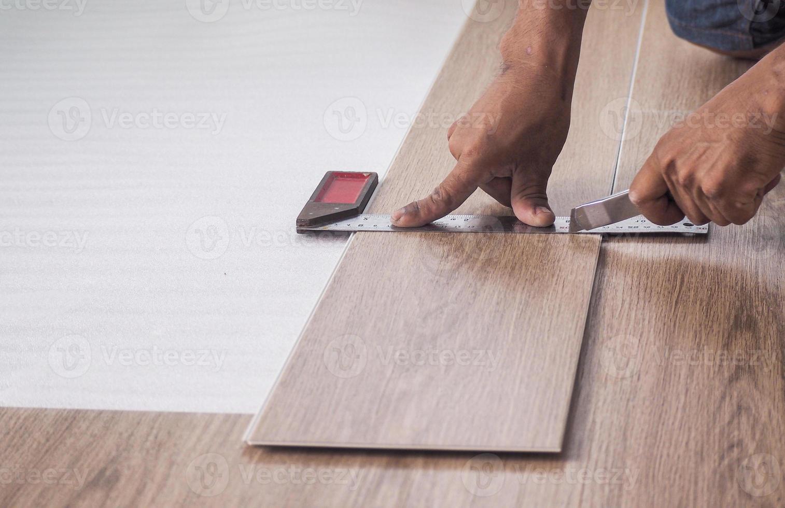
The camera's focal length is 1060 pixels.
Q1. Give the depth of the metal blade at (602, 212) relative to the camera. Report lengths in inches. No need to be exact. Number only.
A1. 29

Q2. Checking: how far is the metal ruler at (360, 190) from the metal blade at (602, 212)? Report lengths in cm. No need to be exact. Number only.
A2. 20

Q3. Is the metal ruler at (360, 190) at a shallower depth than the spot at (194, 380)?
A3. no

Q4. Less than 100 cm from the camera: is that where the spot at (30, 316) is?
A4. yes

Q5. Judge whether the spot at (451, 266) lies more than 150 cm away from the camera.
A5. no

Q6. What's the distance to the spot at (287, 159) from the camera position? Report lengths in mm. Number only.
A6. 915

